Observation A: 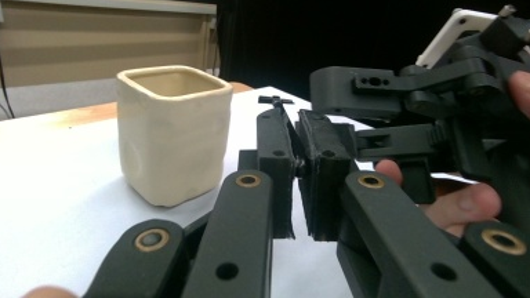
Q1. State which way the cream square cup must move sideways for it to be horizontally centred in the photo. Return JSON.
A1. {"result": "right"}

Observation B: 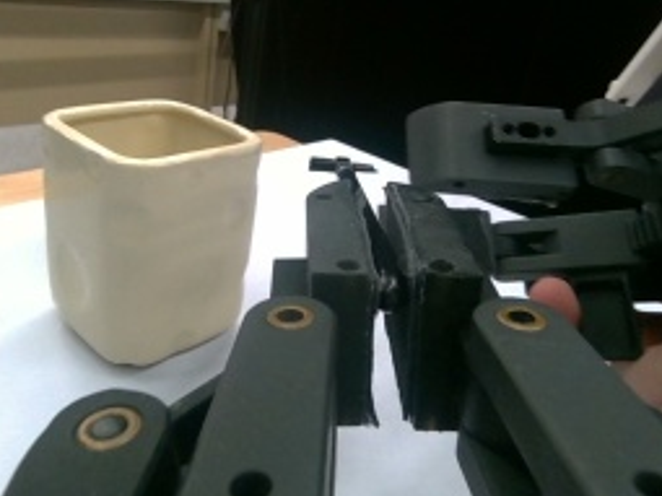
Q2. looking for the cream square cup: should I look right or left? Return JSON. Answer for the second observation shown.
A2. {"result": "left"}

